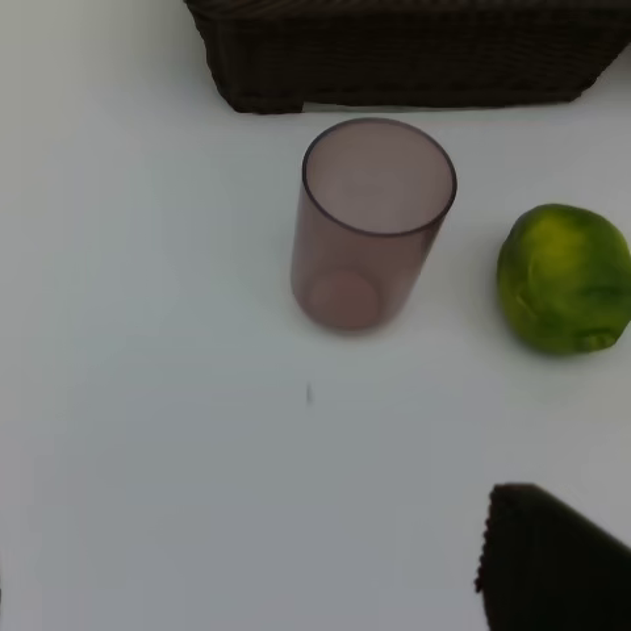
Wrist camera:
(1) Measure longest side of the mauve cup @ <377, 191>. Roughly is fine.
Solution: 10 centimeters
(2) Estimate the mauve cup @ <377, 191>'s real width, not how big it looks in the image. Roughly is fine.
Solution: 6 centimeters
(3) Let me check the distance from the green fruit @ <565, 259> to the mauve cup @ <377, 191>. Roughly is fine.
Solution: 10 centimeters
